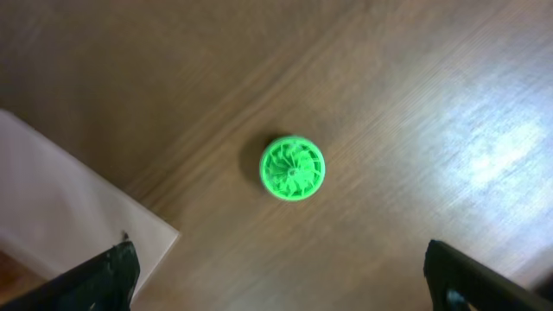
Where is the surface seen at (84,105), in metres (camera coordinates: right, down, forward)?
(-0.163, -0.042, 0.238)

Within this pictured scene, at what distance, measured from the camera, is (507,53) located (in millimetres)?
231

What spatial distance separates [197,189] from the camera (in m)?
0.250

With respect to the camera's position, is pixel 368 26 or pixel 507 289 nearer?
pixel 507 289

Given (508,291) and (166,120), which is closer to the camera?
(508,291)

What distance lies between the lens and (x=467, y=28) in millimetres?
229

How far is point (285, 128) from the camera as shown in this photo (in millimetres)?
241

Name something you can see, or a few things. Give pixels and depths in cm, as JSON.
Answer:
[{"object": "green disc", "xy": [293, 168], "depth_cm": 21.3}]

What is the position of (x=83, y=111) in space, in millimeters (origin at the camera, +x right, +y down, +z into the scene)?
(-164, -37, 239)

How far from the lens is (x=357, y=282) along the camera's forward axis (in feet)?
0.865

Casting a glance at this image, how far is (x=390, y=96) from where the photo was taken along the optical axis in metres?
0.237

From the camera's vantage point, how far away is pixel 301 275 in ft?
0.861

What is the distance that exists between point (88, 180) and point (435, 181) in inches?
12.18

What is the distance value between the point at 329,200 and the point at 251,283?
0.109m

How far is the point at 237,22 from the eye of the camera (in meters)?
0.228

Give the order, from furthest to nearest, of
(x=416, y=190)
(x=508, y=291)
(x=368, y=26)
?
(x=416, y=190) > (x=368, y=26) > (x=508, y=291)

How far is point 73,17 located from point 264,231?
242 millimetres

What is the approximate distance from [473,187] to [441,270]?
0.685 feet
